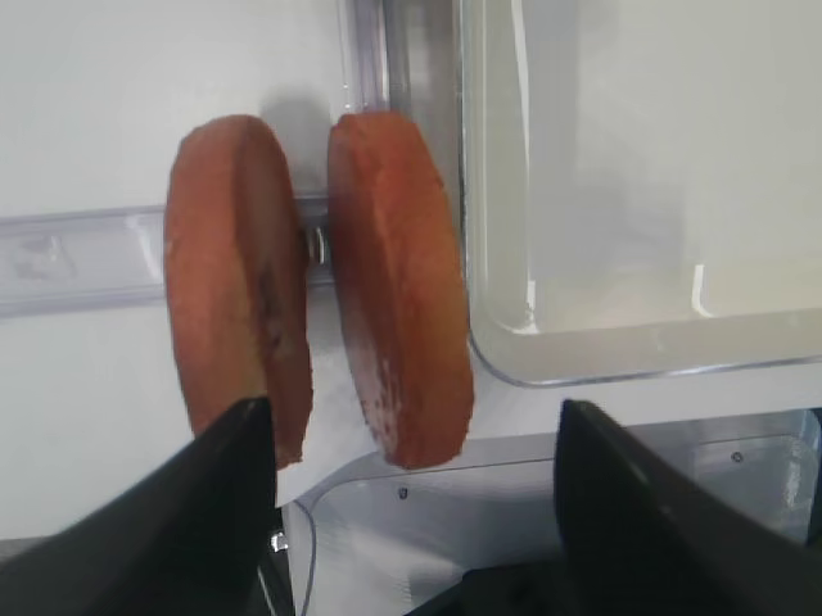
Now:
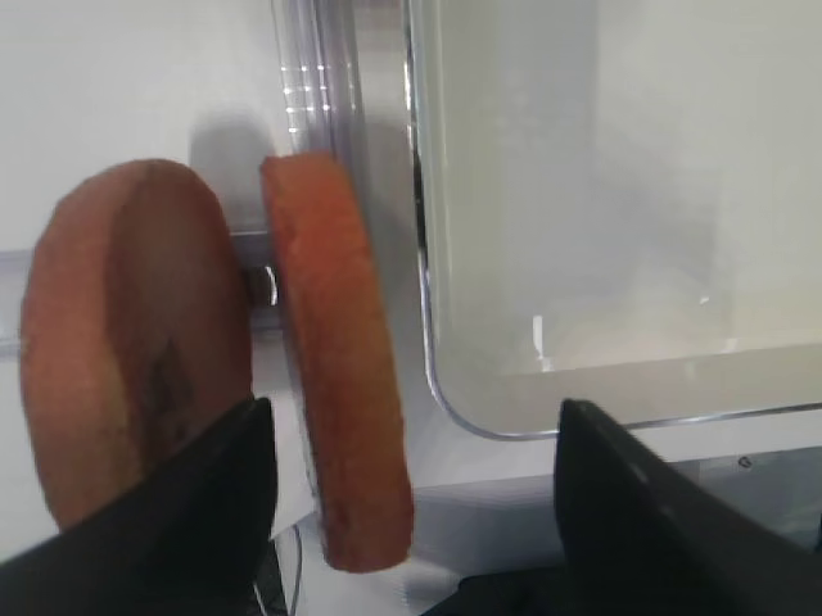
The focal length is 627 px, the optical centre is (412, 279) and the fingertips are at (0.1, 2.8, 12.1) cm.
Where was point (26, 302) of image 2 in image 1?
[168, 215]
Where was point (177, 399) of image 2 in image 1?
[274, 312]
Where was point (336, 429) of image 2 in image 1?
[416, 322]
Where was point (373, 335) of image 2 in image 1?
[447, 246]
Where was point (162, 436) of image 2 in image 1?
[268, 336]
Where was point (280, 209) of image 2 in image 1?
[365, 149]
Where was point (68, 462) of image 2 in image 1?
[202, 344]
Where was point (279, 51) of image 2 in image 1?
[341, 39]
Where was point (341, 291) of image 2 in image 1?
[419, 211]
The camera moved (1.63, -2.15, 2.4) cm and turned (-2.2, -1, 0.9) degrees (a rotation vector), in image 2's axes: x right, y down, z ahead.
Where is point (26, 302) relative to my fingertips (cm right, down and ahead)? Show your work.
Same point in image 1: (168, 215)
Lens distortion: small
With the camera's turn undone = (168, 215) rotated by (2.2, 1, -0.9) degrees = (178, 195)
Parallax in x = 178 - 26 = 152 px
Pixels from centre = 178 - 412 = -234 px
Depth = (focal length · move right - pixels from centre · move ahead) / parallax = (627 · 1.63 - (-234) · 2.4) / 152 = (1022.01 - (-561.6)) / 152 = 1583.61 / 152 = 10.4 cm
Right of the camera = (x - centre x) · depth / focal length = (26 - 412) · 10.4 / 627 = -6.4 cm
Down from the camera = (y - centre y) · depth / focal length = (302 - 279) · 10.4 / 627 = 0.4 cm
From the fingertips = (right, down, depth) - fingertips = (-6.4, 0.4, 10.4) - (0.1, 2.8, 12.1) = (-6.5, -2.4, -1.7) cm
Is that point where the fingertips would close? no
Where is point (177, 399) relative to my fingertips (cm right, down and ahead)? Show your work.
Same point in image 1: (274, 312)
Lens distortion: small
With the camera's turn undone = (274, 312) rotated by (2.2, 1, -0.9) degrees = (286, 290)
Parallax in x = 286 - 177 = 109 px
Pixels from centre = 286 - 412 = -126 px
Depth = (focal length · move right - pixels from centre · move ahead) / parallax = (627 · 1.63 - (-126) · 2.4) / 109 = (1022.01 - (-302.4)) / 109 = 1324.41 / 109 = 12.2 cm
Right of the camera = (x - centre x) · depth / focal length = (177 - 412) · 12.2 / 627 = -4.6 cm
Down from the camera = (y - centre y) · depth / focal length = (399 - 279) · 12.2 / 627 = 2.3 cm
From the fingertips = (right, down, depth) - fingertips = (-4.6, 2.3, 12.2) - (0.1, 2.8, 12.1) = (-4.7, -0.5, 0.1) cm
Is that point where the fingertips would close? maybe
